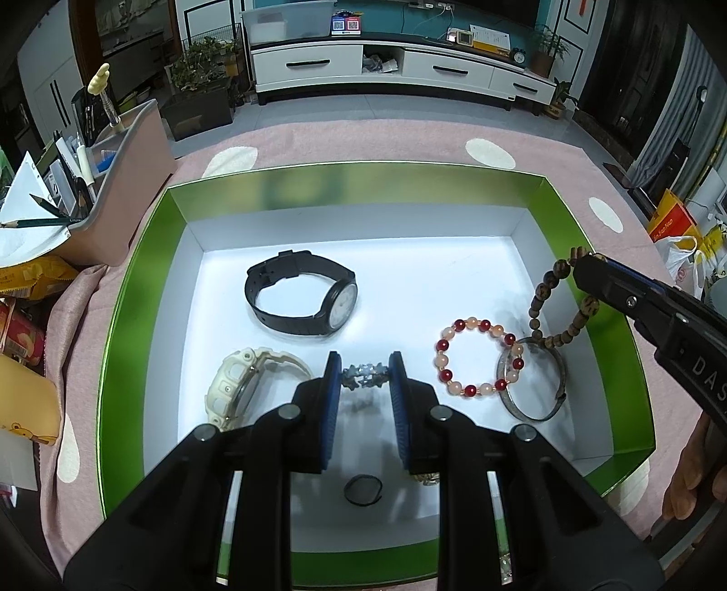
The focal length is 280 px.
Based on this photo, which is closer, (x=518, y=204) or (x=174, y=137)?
(x=518, y=204)

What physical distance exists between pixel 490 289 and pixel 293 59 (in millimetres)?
1577

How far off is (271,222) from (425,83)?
1.697 metres

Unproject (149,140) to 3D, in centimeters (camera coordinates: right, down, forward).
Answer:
(-23.9, -16.5, 20.9)

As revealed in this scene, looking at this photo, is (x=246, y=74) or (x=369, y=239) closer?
(x=369, y=239)

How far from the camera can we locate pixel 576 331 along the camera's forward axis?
0.123 metres

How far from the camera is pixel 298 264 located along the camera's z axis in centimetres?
18.8

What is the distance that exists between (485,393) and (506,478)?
104 mm

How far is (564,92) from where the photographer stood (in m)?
1.438

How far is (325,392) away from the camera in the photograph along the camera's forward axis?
92 mm

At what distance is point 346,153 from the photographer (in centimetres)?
27.9

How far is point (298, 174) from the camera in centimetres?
15.7

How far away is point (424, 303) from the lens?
19.0cm

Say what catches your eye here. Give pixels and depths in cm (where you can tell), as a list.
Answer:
- silver star bracelet (363, 378)
- grey bangle (534, 400)
- black watch (301, 296): 18.9 cm
- cream watch (240, 387): 12.1 cm
- green box (136, 272): 11.6 cm
- black hair tie (362, 490)

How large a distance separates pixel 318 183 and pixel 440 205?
88 mm

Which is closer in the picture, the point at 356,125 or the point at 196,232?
the point at 196,232

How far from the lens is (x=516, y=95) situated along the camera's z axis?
148.9 cm

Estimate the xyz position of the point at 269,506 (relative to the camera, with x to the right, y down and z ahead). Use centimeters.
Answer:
(-2.0, 4.6, 4.3)
